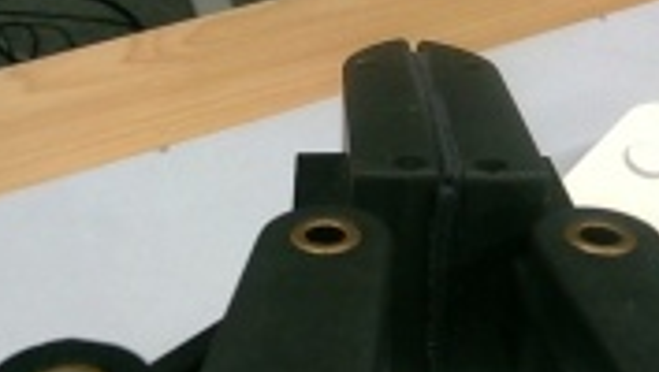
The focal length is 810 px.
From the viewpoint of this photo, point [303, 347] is 6.3cm away.
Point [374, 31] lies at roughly 38.9cm from the camera.
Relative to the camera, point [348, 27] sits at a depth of 39.1cm.
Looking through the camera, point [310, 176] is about 9.6cm away.
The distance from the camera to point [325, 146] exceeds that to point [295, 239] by 23.6cm.
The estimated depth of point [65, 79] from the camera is 37.6cm.
